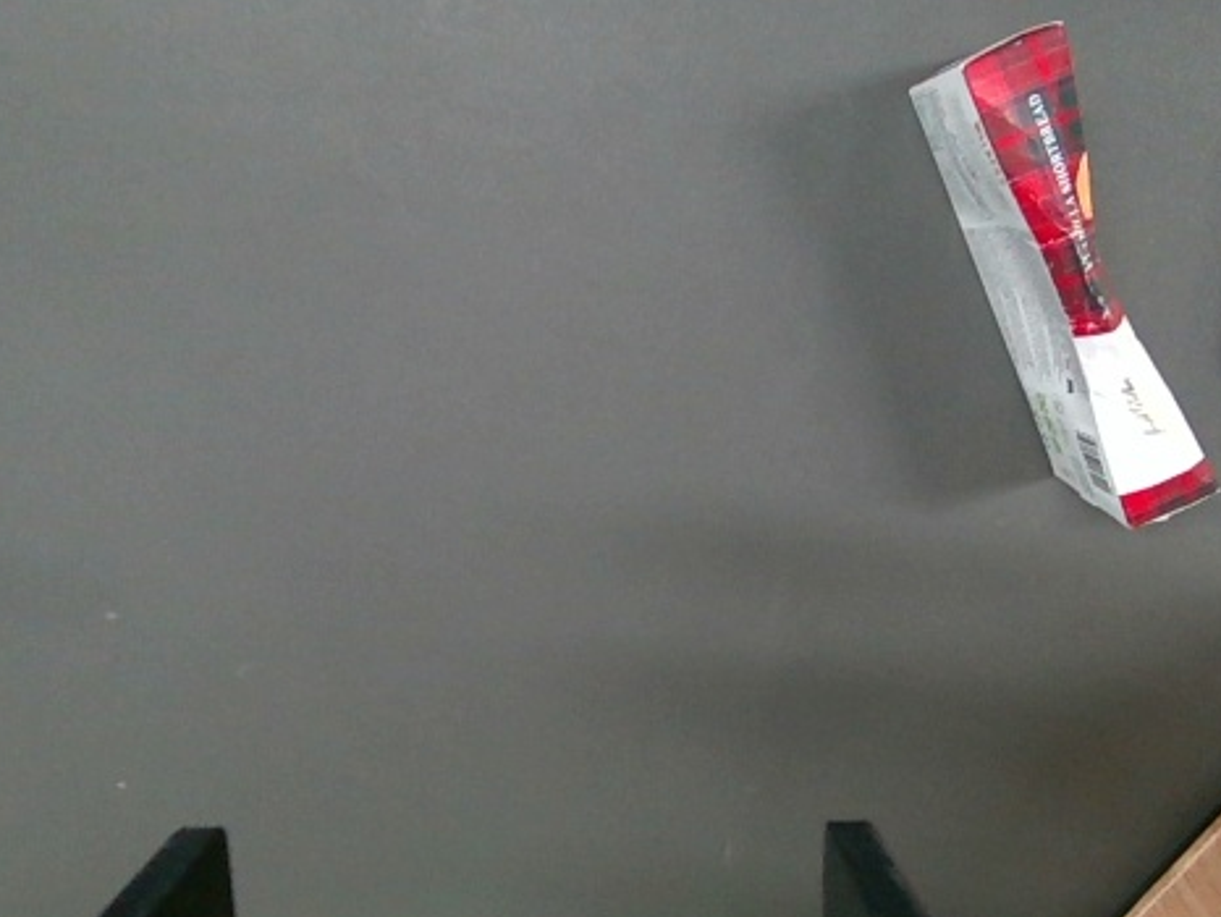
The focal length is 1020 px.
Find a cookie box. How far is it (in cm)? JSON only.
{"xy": [1059, 273], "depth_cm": 40.9}
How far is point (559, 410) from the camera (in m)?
0.544
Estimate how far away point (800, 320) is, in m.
0.523
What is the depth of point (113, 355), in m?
0.553
